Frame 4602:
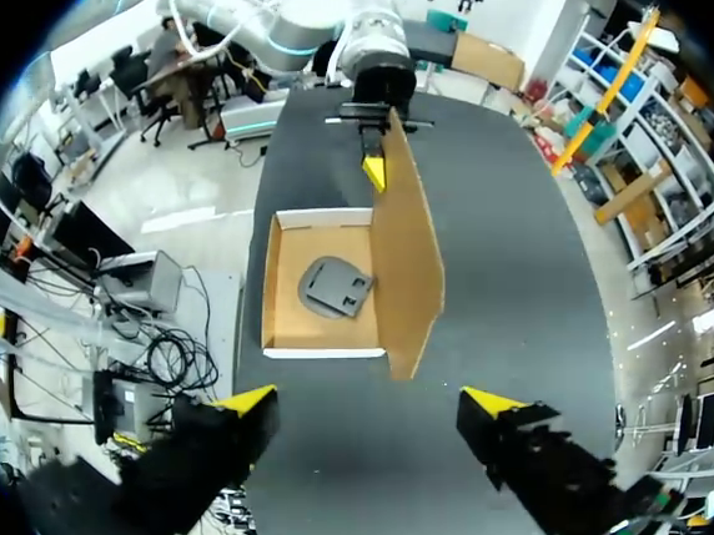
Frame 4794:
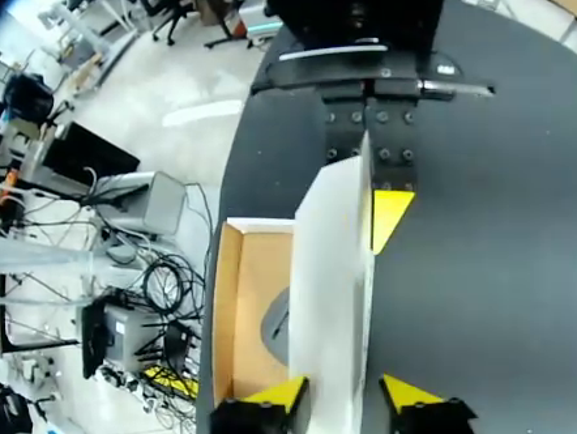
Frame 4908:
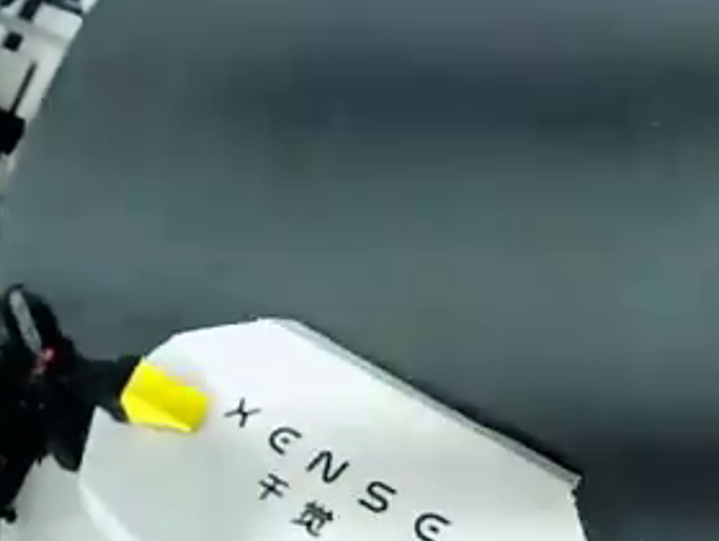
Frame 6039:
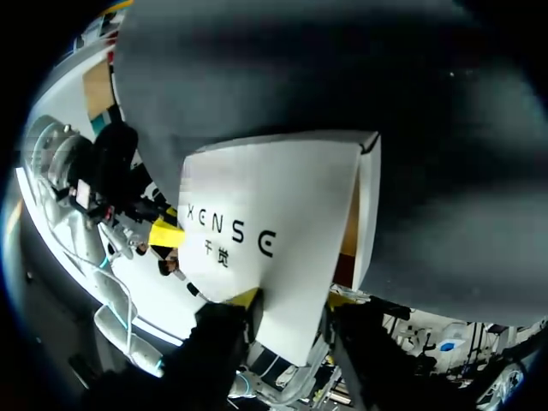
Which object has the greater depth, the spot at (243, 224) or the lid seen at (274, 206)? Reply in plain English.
The farther one is the spot at (243, 224).
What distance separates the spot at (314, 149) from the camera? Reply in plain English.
I'd say 89 mm.
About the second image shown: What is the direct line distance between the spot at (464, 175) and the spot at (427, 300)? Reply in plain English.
It comes to 145 mm.
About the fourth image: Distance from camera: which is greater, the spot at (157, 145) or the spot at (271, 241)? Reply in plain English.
The spot at (157, 145).
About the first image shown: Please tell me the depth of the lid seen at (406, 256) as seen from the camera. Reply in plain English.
209 mm, roughly.
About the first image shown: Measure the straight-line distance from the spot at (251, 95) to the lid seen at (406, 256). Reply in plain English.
My estimate is 1703 mm.
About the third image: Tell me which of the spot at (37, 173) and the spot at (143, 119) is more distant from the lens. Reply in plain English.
The spot at (37, 173) is the farther one.
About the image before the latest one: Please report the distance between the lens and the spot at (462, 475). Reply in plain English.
About 244 mm.
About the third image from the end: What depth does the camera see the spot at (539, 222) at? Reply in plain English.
About 218 mm from the camera.
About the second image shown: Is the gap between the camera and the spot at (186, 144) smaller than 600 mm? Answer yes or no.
no
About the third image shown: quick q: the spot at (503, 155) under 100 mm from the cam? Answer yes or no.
no
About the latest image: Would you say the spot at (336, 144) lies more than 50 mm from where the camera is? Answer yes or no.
yes
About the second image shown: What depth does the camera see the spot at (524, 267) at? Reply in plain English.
About 213 mm.
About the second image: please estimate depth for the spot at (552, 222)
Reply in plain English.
About 213 mm from the camera.
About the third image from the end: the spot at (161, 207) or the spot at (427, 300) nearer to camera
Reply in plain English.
Going with the spot at (427, 300).
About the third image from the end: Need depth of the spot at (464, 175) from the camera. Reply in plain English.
The depth is 256 mm.
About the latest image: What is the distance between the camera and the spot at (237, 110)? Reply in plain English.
Depth: 145 mm.
